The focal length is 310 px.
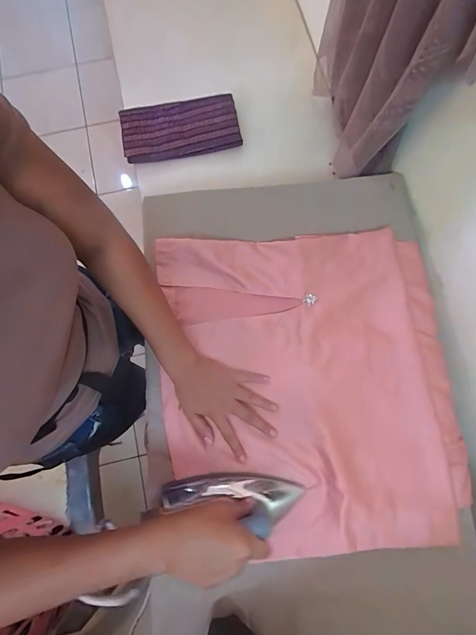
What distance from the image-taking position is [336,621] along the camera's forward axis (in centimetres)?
42.9

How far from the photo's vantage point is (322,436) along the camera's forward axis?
474 millimetres

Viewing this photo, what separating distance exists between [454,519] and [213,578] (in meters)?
0.348

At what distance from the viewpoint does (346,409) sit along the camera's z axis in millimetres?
495

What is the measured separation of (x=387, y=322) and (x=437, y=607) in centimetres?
39.2

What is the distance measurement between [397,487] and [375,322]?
0.810ft

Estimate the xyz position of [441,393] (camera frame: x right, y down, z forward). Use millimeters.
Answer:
(316, 118, 485)

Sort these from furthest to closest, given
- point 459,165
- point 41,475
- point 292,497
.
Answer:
point 41,475, point 459,165, point 292,497

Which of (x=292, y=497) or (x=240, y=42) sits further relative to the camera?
(x=240, y=42)

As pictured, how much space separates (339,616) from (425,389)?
0.342 meters

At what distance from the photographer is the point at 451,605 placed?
1.376 feet

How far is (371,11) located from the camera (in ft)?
1.650

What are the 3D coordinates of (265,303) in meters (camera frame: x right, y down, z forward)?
(0.046, -0.023, 0.523)

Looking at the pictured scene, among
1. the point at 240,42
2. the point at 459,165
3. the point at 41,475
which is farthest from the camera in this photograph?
the point at 240,42

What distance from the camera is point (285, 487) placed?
0.462 meters

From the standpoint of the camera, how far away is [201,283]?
0.533 m

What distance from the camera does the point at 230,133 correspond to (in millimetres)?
726

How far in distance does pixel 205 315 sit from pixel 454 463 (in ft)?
1.439

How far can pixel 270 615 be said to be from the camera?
0.434 meters

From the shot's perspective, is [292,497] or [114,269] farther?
[292,497]

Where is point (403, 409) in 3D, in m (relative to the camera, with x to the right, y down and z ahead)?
(0.258, 0.143, 0.485)

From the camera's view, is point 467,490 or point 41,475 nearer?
point 467,490

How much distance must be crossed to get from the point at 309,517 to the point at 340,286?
1.167 ft
